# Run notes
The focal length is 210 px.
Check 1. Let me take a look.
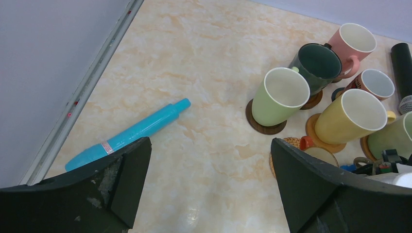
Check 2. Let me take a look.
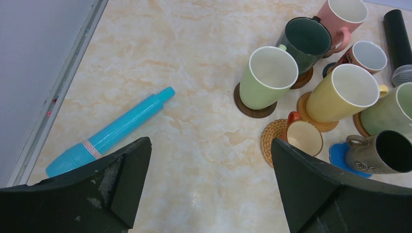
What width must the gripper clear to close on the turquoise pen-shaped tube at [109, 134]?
0.032 m
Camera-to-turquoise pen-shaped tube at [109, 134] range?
0.337 m
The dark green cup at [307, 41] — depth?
0.420 m
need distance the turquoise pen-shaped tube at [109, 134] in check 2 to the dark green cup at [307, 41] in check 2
0.409 m
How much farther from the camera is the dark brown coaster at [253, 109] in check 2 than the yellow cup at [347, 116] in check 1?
0.071 m
